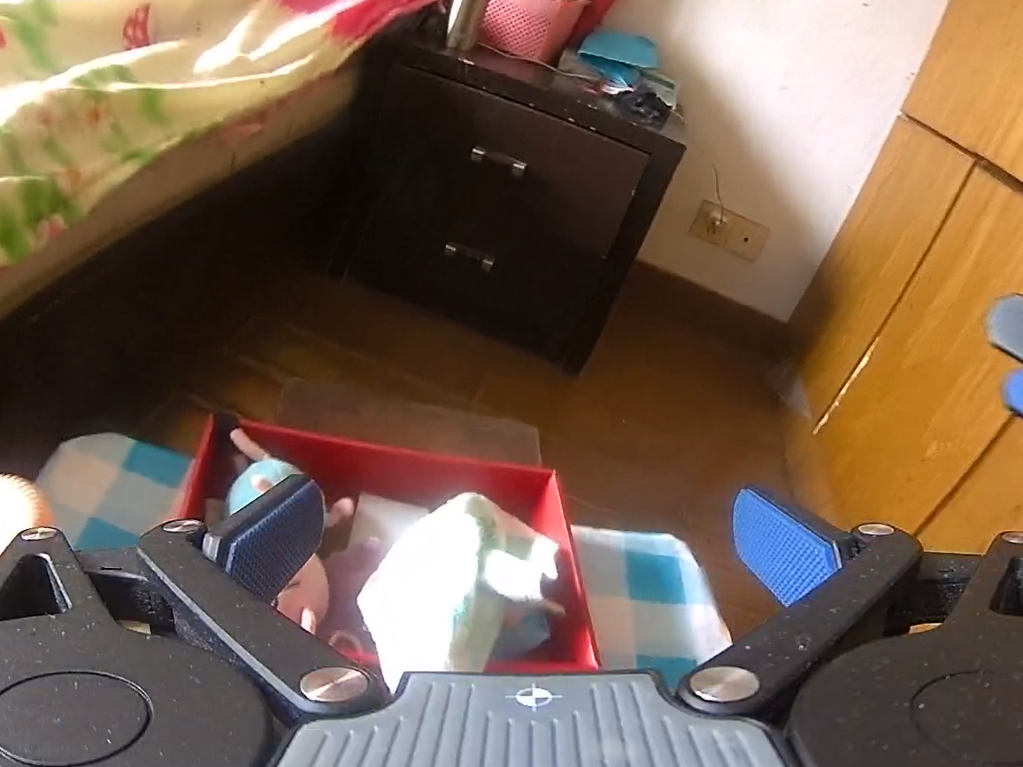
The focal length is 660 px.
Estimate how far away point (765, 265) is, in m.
1.471
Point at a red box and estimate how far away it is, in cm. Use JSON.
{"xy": [394, 461], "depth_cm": 50.3}
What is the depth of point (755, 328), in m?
1.534
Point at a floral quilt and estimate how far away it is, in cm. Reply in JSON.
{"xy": [49, 32], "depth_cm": 59.4}
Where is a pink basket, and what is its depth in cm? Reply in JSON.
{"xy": [531, 14], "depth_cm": 110.0}
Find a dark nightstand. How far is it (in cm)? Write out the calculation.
Location: (518, 191)
Endpoints: (359, 126), (640, 249)
Size in pixels = √((640 - 359)² + (249 - 126)²) = 307 px
True size ≈ 52.9 cm
Depth = focal length × true size / size in pixels = 660 × 52.9 / 307 = 113.7 cm
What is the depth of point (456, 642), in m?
0.358
